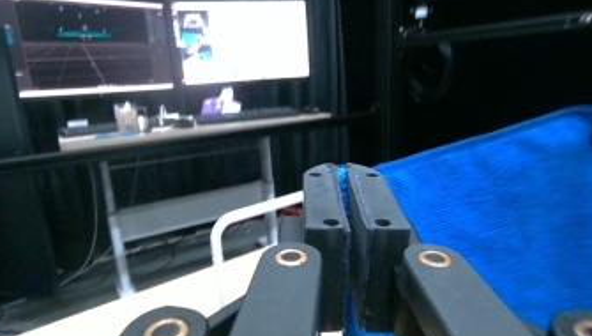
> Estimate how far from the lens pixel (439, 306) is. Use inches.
2.3in
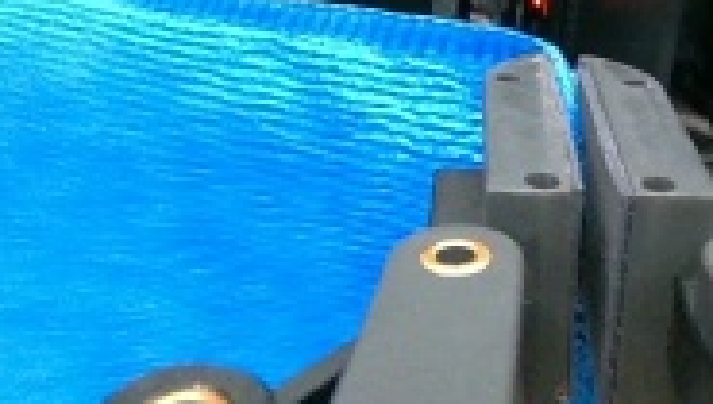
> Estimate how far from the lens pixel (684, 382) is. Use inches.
3.0in
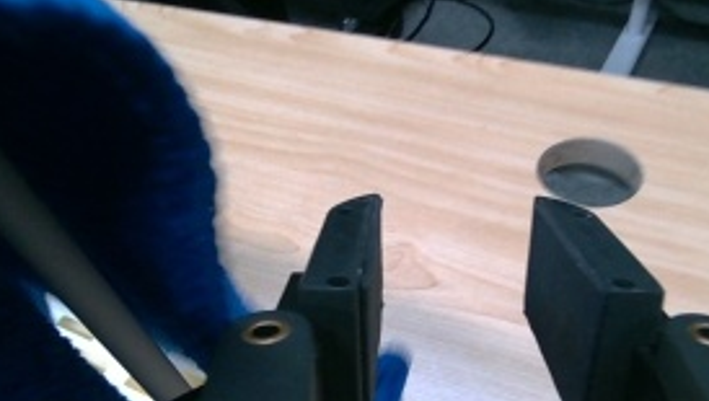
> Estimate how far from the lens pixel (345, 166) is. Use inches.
11.8in
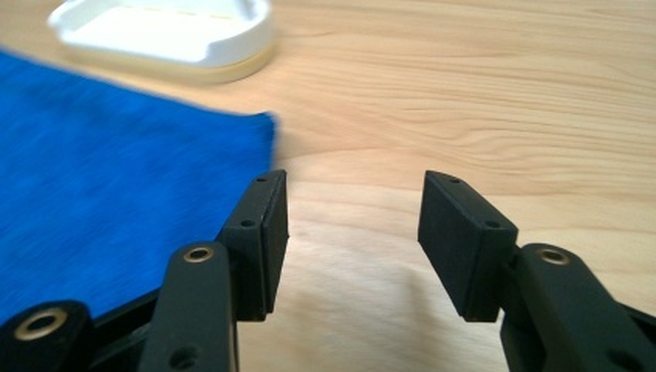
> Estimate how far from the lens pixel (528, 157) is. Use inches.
5.9in
